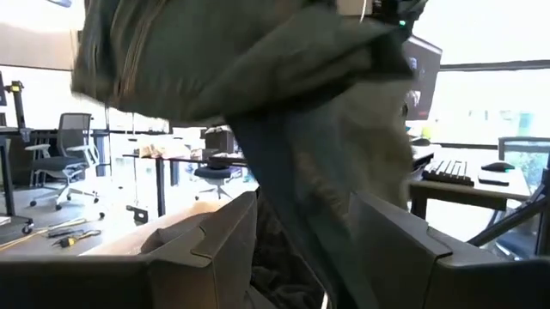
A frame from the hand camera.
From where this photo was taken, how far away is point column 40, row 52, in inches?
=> 140.3in
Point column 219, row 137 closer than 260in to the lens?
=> Yes
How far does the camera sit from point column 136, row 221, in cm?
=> 291.0cm
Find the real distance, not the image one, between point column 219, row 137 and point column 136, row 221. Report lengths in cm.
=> 124.7cm
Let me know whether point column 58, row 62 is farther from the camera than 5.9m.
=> No
